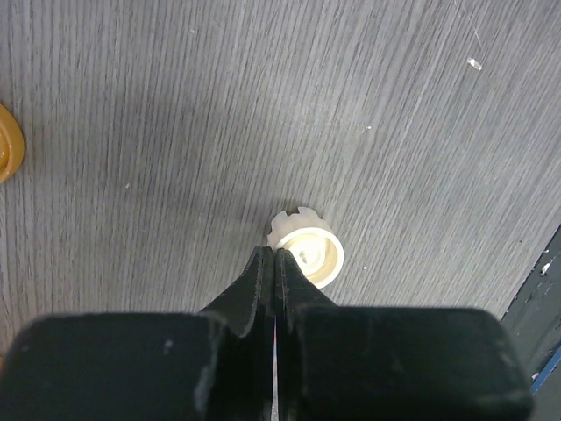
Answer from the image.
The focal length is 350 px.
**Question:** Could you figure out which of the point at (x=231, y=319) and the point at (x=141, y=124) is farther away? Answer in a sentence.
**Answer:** From the camera's viewpoint, the farther of the point at (x=231, y=319) and the point at (x=141, y=124) is the point at (x=141, y=124).

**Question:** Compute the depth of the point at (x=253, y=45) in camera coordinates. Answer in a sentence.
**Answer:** From the viewpoint of this photo, the point at (x=253, y=45) is 13.5 centimeters away.

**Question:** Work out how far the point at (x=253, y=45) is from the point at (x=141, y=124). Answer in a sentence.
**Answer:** The 3D distance between the point at (x=253, y=45) and the point at (x=141, y=124) comes to 5.6 centimeters.

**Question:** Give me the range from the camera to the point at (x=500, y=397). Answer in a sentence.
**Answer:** The point at (x=500, y=397) is at a depth of 3.0 centimeters.

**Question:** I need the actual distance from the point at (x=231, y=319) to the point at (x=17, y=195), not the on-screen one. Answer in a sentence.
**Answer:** The direct distance between the point at (x=231, y=319) and the point at (x=17, y=195) works out to 12.7 centimeters.

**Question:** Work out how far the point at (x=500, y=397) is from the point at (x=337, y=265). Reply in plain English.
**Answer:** Straight-line distance, the point at (x=500, y=397) to the point at (x=337, y=265): 12.5 centimeters.

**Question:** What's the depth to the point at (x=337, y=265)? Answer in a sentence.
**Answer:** The depth of the point at (x=337, y=265) is 15.4 centimeters.

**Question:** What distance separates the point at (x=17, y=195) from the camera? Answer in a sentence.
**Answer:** The distance from the camera to the point at (x=17, y=195) comes out to 14.5 centimeters.

